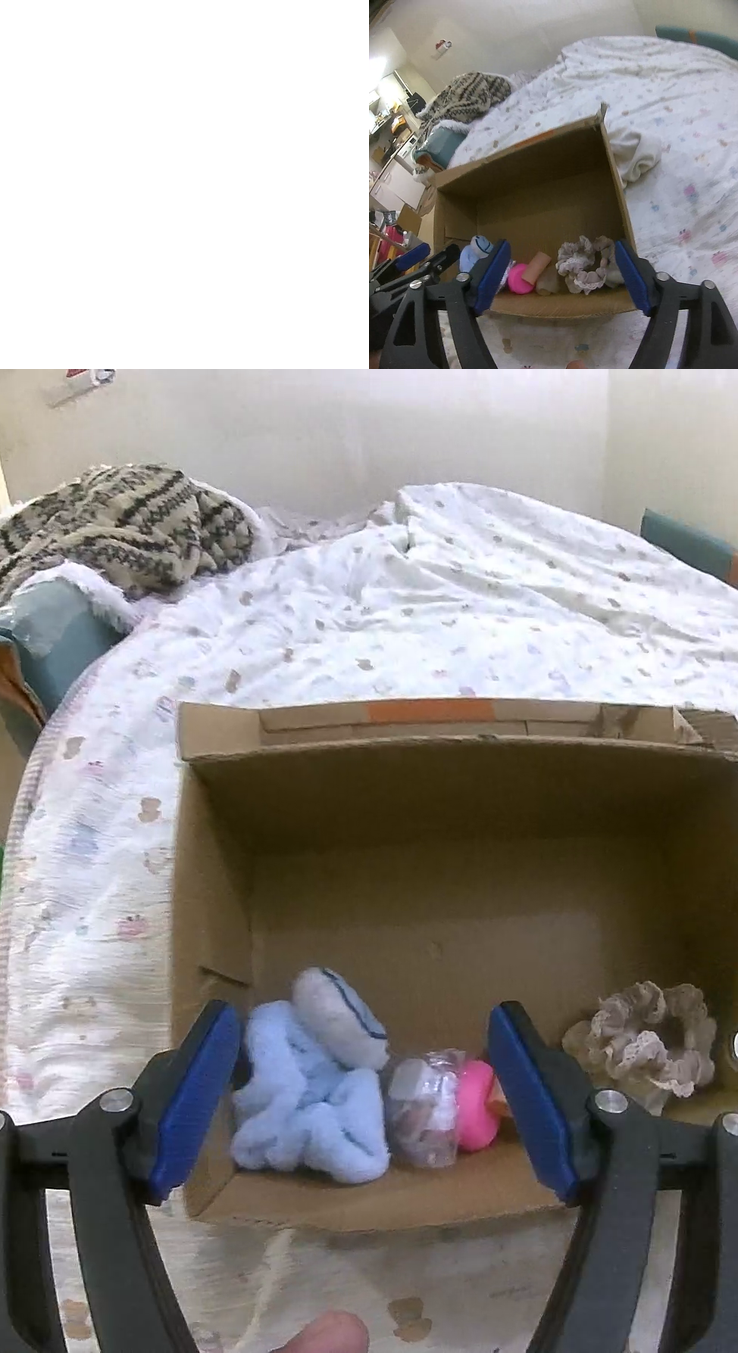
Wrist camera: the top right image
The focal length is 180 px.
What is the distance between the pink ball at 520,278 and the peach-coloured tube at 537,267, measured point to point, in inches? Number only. 1.2
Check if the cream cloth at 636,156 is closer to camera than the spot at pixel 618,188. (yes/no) No.
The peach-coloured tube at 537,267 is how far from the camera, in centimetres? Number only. 22.7
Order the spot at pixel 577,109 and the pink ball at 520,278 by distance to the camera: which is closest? pink ball at 520,278
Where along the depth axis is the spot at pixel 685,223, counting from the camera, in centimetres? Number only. 19.4
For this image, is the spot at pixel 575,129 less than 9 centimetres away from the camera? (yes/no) No.
